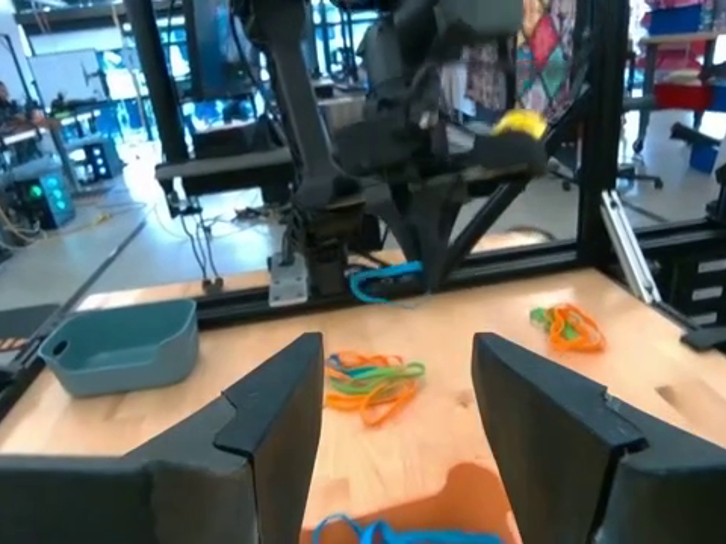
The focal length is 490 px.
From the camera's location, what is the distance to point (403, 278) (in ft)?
2.15

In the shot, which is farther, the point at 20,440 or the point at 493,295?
the point at 493,295

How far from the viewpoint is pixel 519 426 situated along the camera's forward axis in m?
0.09

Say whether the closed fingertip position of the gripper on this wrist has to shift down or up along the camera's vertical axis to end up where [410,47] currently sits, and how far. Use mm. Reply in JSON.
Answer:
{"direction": "up", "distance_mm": 175}

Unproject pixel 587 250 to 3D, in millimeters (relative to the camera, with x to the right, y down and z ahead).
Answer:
(302, -29, 659)

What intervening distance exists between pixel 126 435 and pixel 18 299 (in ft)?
10.29

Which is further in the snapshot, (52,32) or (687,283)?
(52,32)

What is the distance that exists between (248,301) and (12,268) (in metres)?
3.72

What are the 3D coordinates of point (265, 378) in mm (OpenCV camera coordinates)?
(-16, 17, 80)

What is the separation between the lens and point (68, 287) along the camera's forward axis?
3050mm

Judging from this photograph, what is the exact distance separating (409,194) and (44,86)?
537.0cm

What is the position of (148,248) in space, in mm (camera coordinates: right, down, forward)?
(-1554, -169, 3535)

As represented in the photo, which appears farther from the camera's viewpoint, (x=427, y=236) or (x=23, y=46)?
(x=23, y=46)

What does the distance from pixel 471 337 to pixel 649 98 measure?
13.490ft

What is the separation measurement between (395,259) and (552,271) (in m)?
0.23

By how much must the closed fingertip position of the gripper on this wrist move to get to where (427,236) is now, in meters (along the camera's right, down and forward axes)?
(0.038, -0.046, 0.254)

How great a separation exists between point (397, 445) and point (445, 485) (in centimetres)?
9.9

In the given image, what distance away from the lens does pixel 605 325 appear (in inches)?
21.17

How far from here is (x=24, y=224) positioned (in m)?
4.06

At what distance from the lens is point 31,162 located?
13.467ft

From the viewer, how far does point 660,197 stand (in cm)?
335.0

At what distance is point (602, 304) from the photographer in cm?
58.2

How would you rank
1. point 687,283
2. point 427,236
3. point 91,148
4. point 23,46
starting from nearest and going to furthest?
point 427,236, point 687,283, point 23,46, point 91,148

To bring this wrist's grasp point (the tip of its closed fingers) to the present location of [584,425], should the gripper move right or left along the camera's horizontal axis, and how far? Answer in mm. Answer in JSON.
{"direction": "right", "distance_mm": 21}

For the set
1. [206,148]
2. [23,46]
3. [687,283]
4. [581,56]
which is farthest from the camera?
[23,46]

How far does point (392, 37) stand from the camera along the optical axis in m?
0.36

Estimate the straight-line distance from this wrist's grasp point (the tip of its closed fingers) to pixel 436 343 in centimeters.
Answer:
44.3
